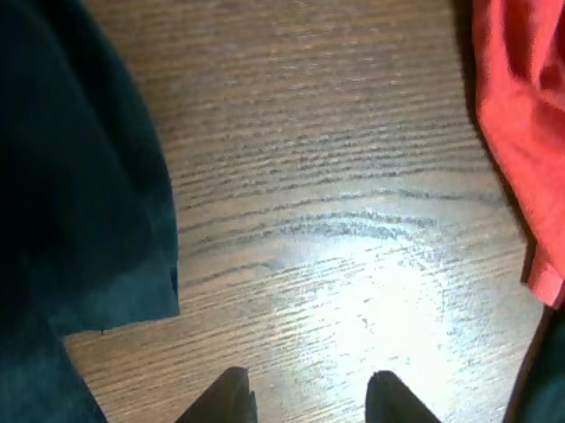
Prompt: Distance of the dark fabric seen at (24, 227) from the lens? Give it in inches.
Response: Roughly 4.5 inches

Prompt: Quick one: lateral offset from the jaws to the dark fabric seen at (24, 227)? Give it in inches.
Response: Left 2.9 inches

